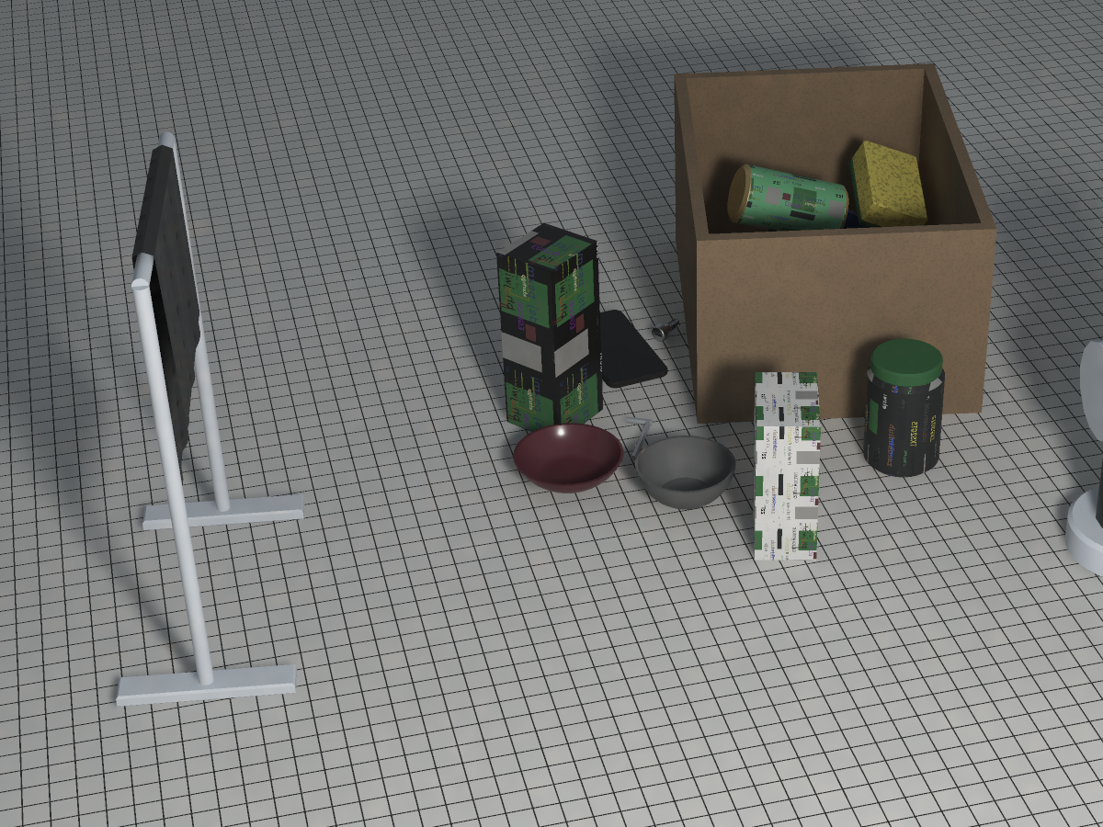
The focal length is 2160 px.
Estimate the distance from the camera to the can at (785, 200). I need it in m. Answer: 2.38m
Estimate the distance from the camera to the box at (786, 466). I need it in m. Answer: 2.01m
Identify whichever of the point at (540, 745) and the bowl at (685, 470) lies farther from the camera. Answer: the bowl at (685, 470)
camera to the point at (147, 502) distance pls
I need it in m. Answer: 2.20m
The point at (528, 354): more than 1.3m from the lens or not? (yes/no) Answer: yes
